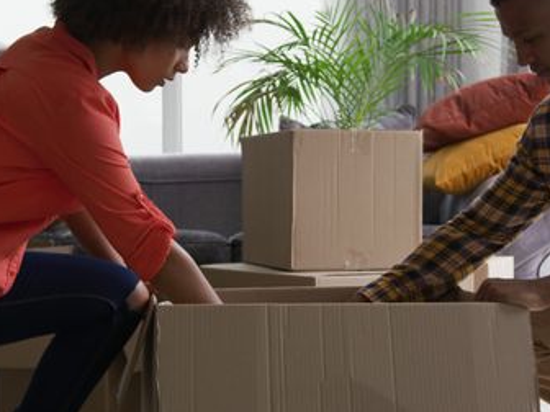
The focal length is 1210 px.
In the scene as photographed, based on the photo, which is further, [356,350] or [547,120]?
[547,120]

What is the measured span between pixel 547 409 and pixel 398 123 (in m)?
1.21

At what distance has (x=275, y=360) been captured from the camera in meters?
1.16

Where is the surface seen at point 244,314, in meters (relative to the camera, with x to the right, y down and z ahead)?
(-0.03, 0.10, 1.16)

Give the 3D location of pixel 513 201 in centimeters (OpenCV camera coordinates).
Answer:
(36, -1, 183)

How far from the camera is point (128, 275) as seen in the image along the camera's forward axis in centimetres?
170

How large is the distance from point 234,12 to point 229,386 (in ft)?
1.99

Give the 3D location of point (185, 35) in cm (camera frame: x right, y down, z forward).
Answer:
(-11, -22, 154)

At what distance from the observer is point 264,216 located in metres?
2.59

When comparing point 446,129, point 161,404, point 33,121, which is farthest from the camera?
point 446,129

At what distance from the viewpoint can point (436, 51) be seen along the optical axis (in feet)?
12.4

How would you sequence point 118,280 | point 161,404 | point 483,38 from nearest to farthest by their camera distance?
point 161,404
point 118,280
point 483,38

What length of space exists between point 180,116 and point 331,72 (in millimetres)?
2350

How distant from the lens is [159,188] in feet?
13.0

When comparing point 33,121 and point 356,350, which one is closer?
point 356,350

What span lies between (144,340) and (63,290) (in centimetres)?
34

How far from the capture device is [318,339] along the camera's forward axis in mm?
1166

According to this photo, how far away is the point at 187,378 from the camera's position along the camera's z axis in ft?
3.79

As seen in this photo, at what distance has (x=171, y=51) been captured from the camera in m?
1.54

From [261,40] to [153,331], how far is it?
4368mm

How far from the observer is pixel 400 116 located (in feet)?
13.2

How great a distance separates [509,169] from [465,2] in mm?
3205

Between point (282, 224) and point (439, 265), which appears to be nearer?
point (439, 265)
